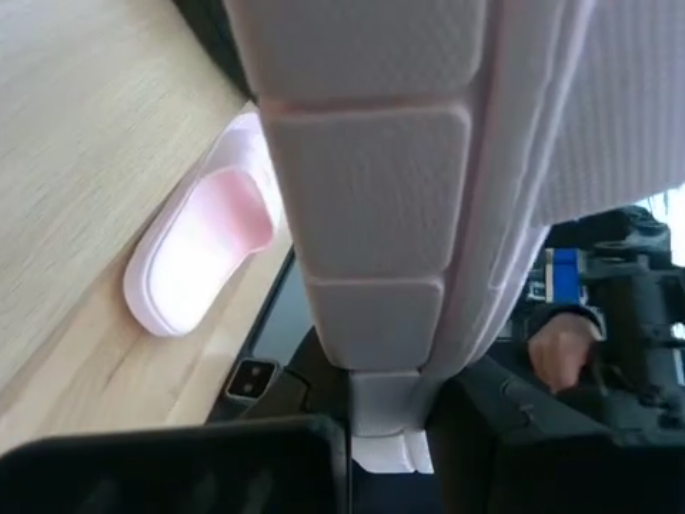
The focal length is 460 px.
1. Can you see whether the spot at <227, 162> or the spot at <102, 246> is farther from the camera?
the spot at <227, 162>
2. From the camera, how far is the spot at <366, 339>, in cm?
7.1 cm
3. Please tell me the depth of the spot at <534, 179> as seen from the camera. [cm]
5.1 cm
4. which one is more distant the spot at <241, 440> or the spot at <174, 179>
the spot at <174, 179>
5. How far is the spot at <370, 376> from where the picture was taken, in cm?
7.7 cm
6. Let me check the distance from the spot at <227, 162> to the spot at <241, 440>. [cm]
41.5 cm
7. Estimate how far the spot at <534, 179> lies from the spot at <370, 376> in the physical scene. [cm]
4.2 cm
